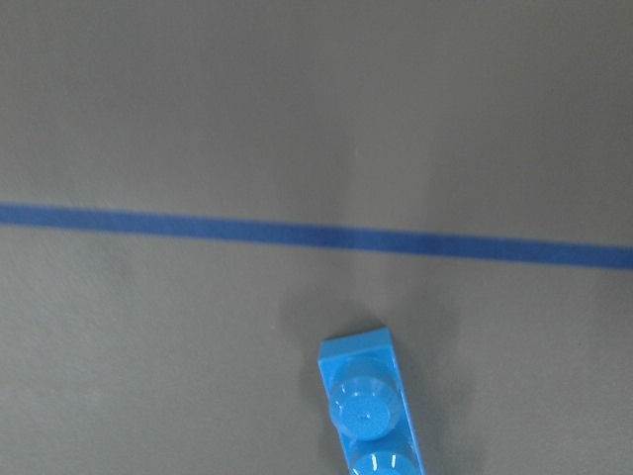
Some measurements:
distance camera to the point at x=104, y=374 (millimeters): 196
camera depth of the point at x=240, y=328 (millimeters): 187
measured distance the point at x=104, y=374 to the point at x=9, y=324 (millimeters): 45
distance camera to the point at x=11, y=429 (millimeters): 205
